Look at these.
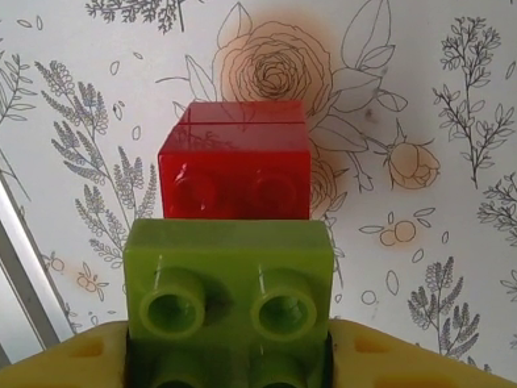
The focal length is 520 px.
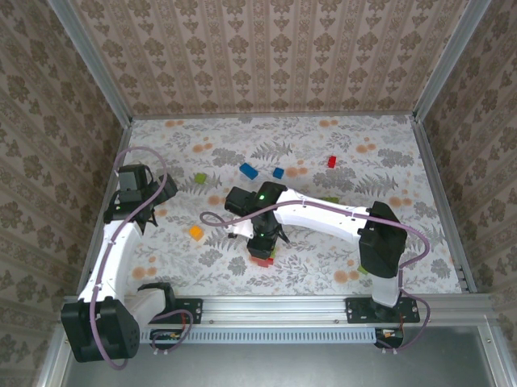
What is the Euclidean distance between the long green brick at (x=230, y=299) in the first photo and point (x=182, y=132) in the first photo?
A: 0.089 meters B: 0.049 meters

B: 0.049 meters

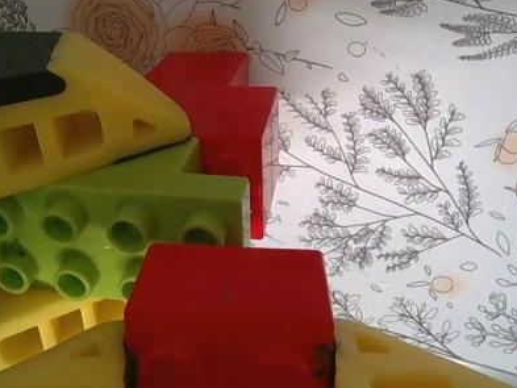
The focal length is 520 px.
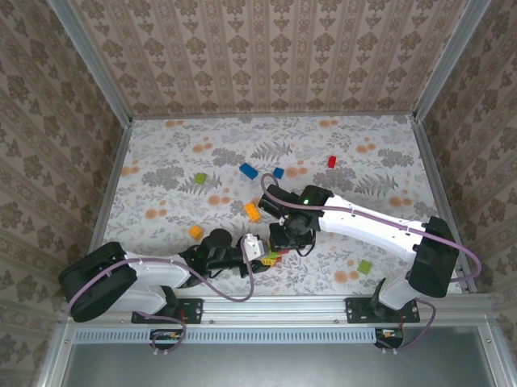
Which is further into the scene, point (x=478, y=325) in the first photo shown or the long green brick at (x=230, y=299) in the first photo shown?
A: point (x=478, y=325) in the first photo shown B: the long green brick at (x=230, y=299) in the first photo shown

A: point (x=478, y=325) in the first photo shown

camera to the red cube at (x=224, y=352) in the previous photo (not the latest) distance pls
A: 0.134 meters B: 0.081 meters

B: 0.081 meters

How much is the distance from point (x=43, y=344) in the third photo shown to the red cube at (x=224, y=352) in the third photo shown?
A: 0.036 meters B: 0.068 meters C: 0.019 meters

B: 0.068 meters

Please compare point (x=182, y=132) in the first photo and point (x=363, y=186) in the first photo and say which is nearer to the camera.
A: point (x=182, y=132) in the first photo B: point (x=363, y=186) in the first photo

A: point (x=182, y=132) in the first photo

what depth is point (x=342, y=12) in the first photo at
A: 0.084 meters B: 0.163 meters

B: 0.163 meters

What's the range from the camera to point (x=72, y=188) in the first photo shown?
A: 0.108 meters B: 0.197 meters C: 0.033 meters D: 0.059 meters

B: 0.197 meters

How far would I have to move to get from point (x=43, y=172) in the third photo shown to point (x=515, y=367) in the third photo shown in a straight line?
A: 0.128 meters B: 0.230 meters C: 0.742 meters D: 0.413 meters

B: 0.230 meters

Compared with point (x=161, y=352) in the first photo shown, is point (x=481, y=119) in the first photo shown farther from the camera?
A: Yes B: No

A: Yes

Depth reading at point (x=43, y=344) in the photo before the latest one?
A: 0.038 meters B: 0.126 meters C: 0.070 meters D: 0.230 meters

B: 0.126 meters

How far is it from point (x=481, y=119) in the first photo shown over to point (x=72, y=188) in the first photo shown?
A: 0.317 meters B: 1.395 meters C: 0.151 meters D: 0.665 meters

C: 0.151 meters

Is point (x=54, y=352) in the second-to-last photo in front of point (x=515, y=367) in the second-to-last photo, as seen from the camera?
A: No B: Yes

B: Yes

